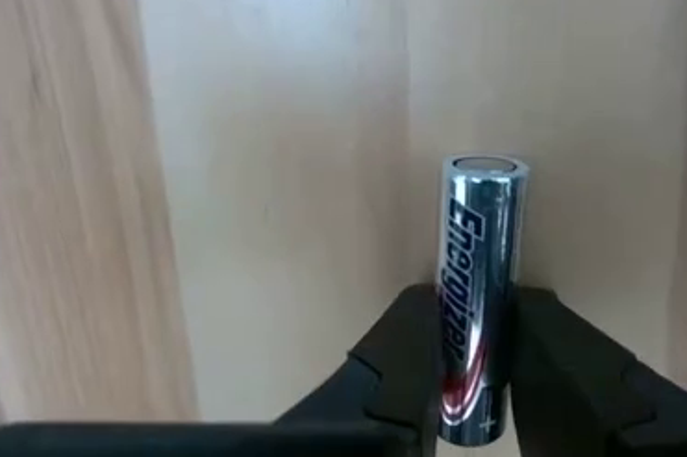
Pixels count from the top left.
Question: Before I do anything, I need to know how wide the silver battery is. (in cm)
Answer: 1.1 cm

